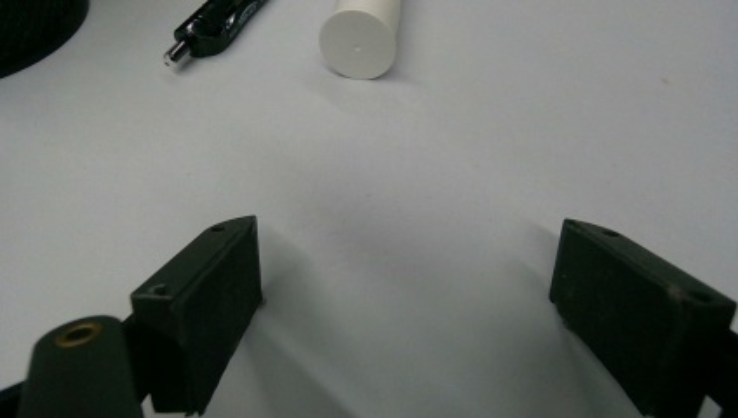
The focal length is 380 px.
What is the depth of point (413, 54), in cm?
14.6
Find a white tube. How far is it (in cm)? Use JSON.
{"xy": [359, 30], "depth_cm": 12.3}
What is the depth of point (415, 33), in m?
0.152
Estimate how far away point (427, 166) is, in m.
0.120
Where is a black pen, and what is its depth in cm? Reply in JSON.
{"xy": [206, 33], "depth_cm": 14.2}
